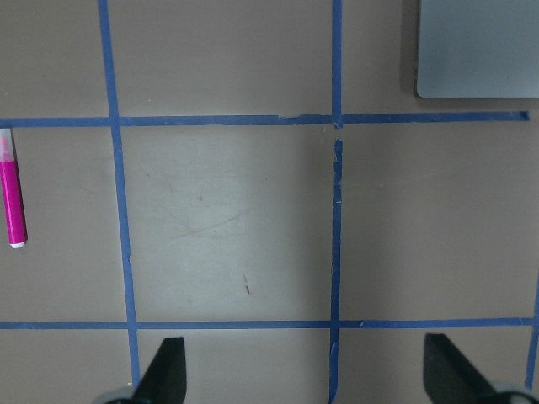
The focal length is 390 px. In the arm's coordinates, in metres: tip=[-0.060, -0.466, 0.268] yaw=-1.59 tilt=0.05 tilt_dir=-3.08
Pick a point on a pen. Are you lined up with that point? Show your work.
Pen: at (8, 164)
Spot straight below the gripper: (283, 212)
Gap right in the picture ≈ -0.299 m
Gap up in the picture ≈ 0.062 m
Picture right, in the arm's axes = (cos(yaw), sin(yaw)) = (cos(-1.59), sin(-1.59)) = (-0.019, -1.000)
Picture up, in the arm's axes = (-sin(yaw), cos(yaw)) = (1.000, -0.019)
Move = gap right × picture right + gap up × picture up = -0.299 × (-0.019, -1.000) + 0.062 × (1.000, -0.019) = (0.068, 0.298) m
Target = tip + move = (-0.060, -0.466) + (0.068, 0.298) = (0.008, -0.168) m
Length of the move = √(0.068² + 0.298²) = 0.306 m
Lined up (within 0.02 m)? 0.306 ≥ 0.02, so no
